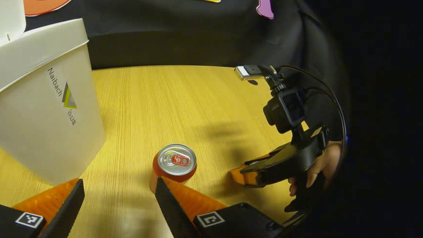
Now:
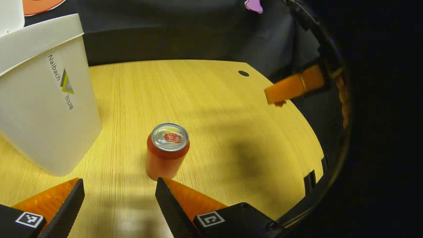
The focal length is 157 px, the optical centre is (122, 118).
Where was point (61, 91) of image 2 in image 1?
[62, 106]
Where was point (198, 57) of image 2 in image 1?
[207, 63]
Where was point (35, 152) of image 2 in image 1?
[37, 167]
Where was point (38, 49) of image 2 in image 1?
[37, 62]
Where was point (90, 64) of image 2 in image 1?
[94, 69]
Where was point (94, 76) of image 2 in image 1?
[99, 81]
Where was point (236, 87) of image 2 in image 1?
[245, 97]
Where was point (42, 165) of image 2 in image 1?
[44, 177]
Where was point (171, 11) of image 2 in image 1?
[181, 14]
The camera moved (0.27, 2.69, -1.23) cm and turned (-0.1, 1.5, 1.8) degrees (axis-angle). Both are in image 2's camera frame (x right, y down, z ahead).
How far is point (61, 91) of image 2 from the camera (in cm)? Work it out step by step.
In image 1: (62, 106)
Lens distortion: too large to triangulate
Depth ≈ 21.1 cm
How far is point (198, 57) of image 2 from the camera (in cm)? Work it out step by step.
In image 1: (207, 63)
Lens distortion: too large to triangulate
Depth ≈ 57.0 cm
